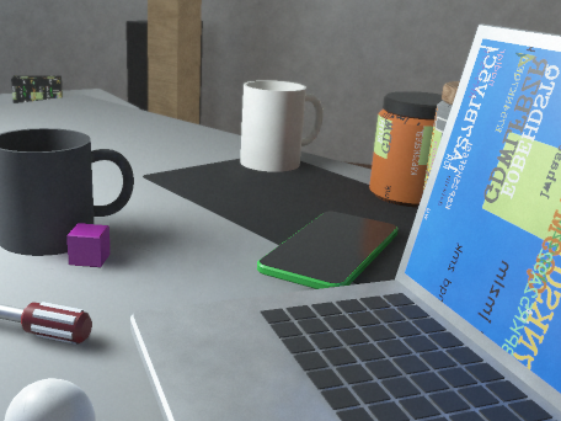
Of the screwdriver at <36, 318> and the jar at <402, 147>, the camera is farther from the jar.
As far as I can tell, the surface at <409, 400> is 14.3 inches from the camera.
The picture puts the block at <89, 245> at a depth of 20.3 inches.
The surface at <429, 320> lies at roughly 17.8 inches from the camera.
Taking depth into account, the jar at <402, 147> and the surface at <260, 132> are 7.2 inches apart.
Looking through the camera, the phone at <329, 250> is about 22.3 inches away.
The surface at <530, 161> lies at roughly 16.0 inches from the camera.
Of the surface at <207, 342> and the surface at <362, 265>, nearest the camera position is the surface at <207, 342>.
